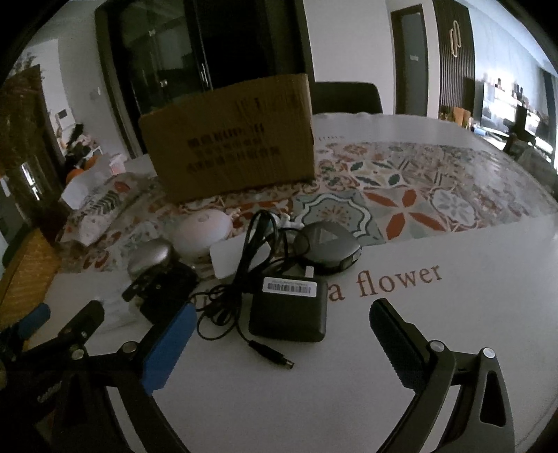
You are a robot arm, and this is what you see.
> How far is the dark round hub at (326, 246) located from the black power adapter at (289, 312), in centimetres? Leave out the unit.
6.6
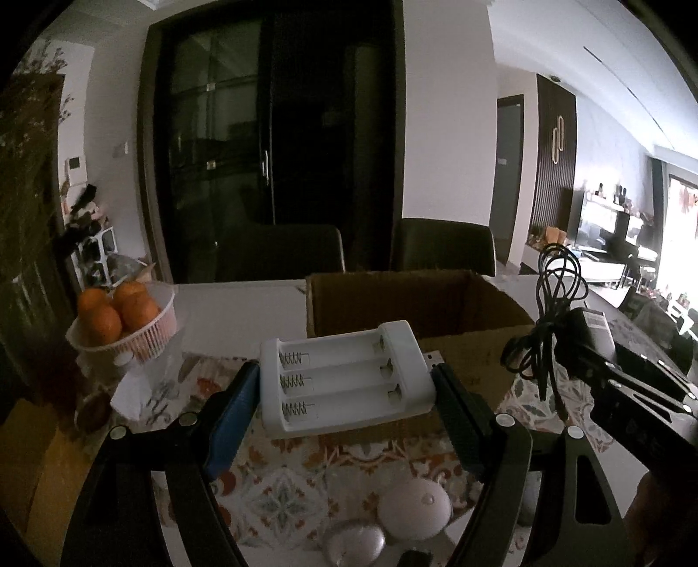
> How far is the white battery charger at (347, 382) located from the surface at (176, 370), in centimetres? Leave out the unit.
26.9
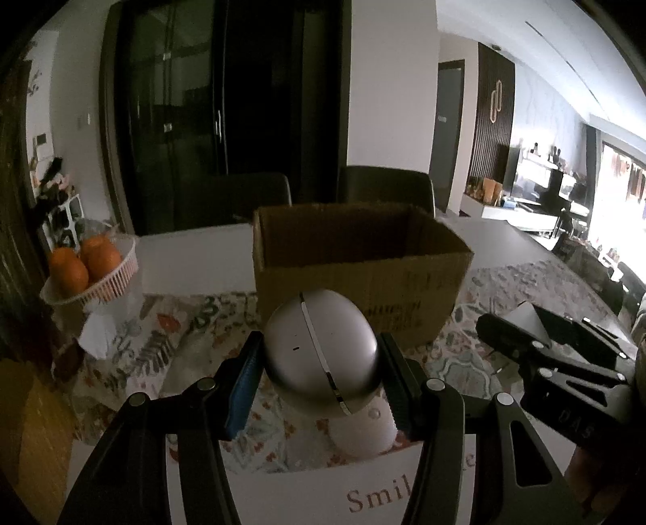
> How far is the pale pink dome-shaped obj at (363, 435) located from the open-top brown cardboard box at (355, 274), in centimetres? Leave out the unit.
15.0
